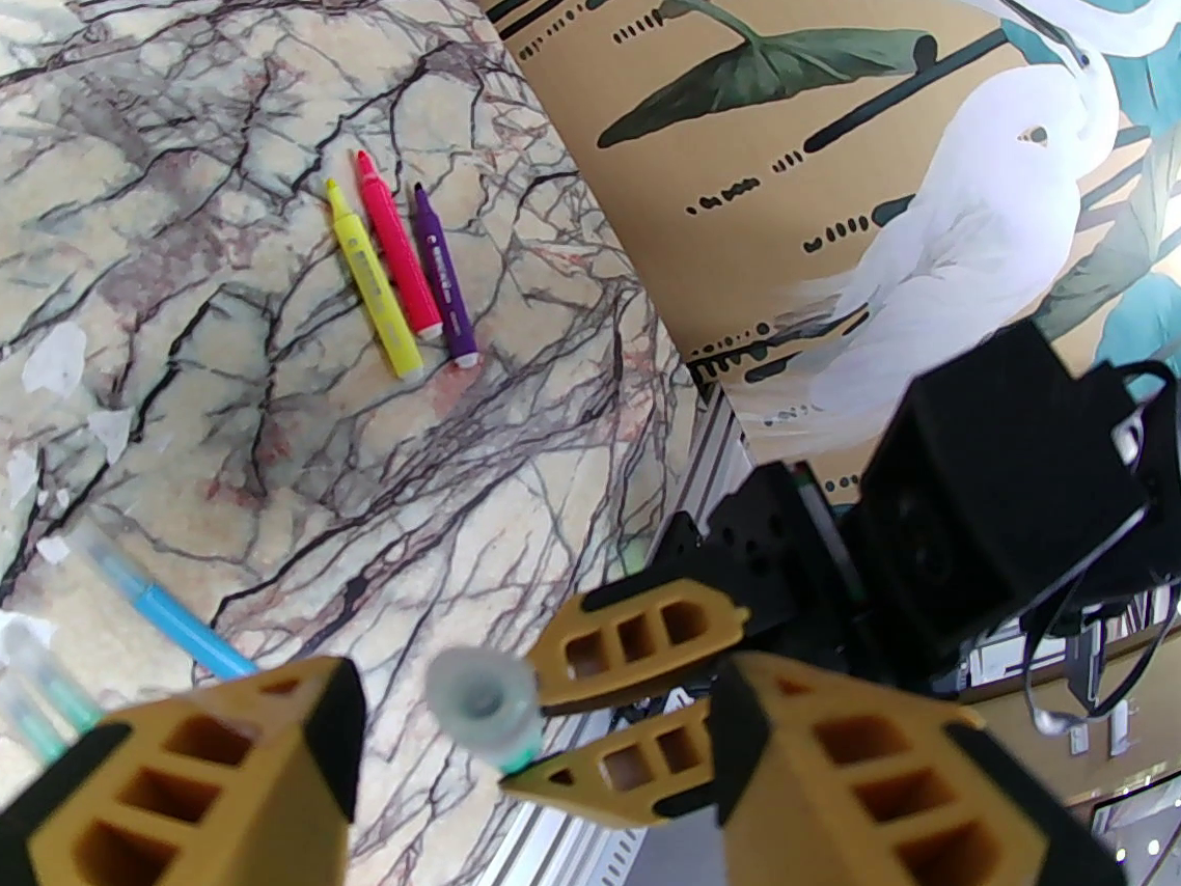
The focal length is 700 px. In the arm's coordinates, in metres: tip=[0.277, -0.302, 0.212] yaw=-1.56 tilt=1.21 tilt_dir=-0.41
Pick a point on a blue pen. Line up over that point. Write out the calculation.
Blue pen: at (156, 605)
Where the gripper would land: (499, 665)
Offset right in the image ~ 0.011 m (as if seen from straight overhead; perspective puts the point's pixel left of the landing spot)
Offset up in the image ~ 0.024 m
Image right, in the arm's axes = (cos(yaw), sin(yaw)) = (cos(-1.56), sin(-1.56)) = (0.011, -1.000)
Image up, in the arm's axes = (-sin(yaw), cos(yaw)) = (1.000, 0.011)
Move = offset right * image right + offset up * image up = 0.011 * (0.011, -1.000) + 0.024 * (1.000, 0.011) = (0.024, -0.011) m
Goal = tip + move = (0.277, -0.302) + (0.024, -0.011) = (0.301, -0.313) m
Distance to move = sqrt(0.024**2 + (-0.011)**2) = 0.026 m
Lined up to begin with (within 0.02 m)? 0.026 >= 0.02, so no
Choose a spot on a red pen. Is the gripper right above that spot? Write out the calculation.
Red pen: at (422, 313)
Where the gripper would land: (499, 665)
Offset right in the image ~ 0.133 m (as if seen from straight overhead; perspective puts the point's pixel left of the landing spot)
Offset up in the image ~ 0.213 m
Image right, in the arm's axes = (cos(yaw), sin(yaw)) = (cos(-1.56), sin(-1.56)) = (0.011, -1.000)
Image up, in the arm's axes = (-sin(yaw), cos(yaw)) = (1.000, 0.011)
Move = offset right * image right + offset up * image up = 0.133 * (0.011, -1.000) + 0.213 * (1.000, 0.011) = (0.214, -0.131) m
Goal = tip + move = (0.277, -0.302) + (0.214, -0.131) = (0.491, -0.433) m
Distance to move = sqrt(0.214**2 + (-0.131)**2) = 0.251 m
Lined up (within 0.02 m)? 0.251 >= 0.02, so no
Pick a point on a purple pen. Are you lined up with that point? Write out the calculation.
Purple pen: at (432, 247)
Where the gripper would land: (499, 665)
Offset right in the image ~ 0.137 m (as if seen from straight overhead; perspective puts the point's pixel left of the landing spot)
Offset up in the image ~ 0.265 m
Image right, in the arm's axes = (cos(yaw), sin(yaw)) = (cos(-1.56), sin(-1.56)) = (0.011, -1.000)
Image up, in the arm's axes = (-sin(yaw), cos(yaw)) = (1.000, 0.011)
Move = offset right * image right + offset up * image up = 0.137 * (0.011, -1.000) + 0.265 * (1.000, 0.011) = (0.267, -0.134) m
Goal = tip + move = (0.277, -0.302) + (0.267, -0.134) = (0.544, -0.436) m
Distance to move = sqrt(0.267**2 + (-0.134)**2) = 0.299 m
Lined up (within 0.02 m)? 0.299 >= 0.02, so no
